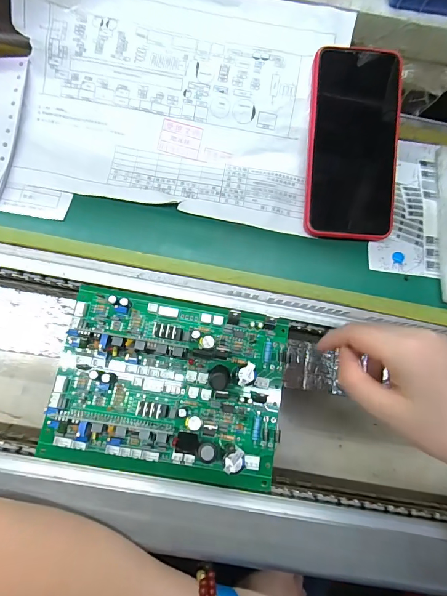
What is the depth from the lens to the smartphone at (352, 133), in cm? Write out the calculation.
Opposite edges: (359, 47), (345, 239)
True span parallel to the image plane ≈ 16.8 cm
Span in the image = √((359 - 345)² + (239 - 47)²) = 193 px
Focal length ≈ 350 px
Depth = focal length · true span / span in the image = 350 · 16.8 / 193 = 30.5 cm
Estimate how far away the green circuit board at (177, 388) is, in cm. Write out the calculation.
Opposite edges: (57, 370), (279, 407)
True span parallel to the image plane ≈ 17.4 cm
Span in the image = √((279 - 57)² + (407 - 370)²) = 225 px
Depth = focal length · true span / span in the image = 350 · 17.4 / 225 = 27.1 cm
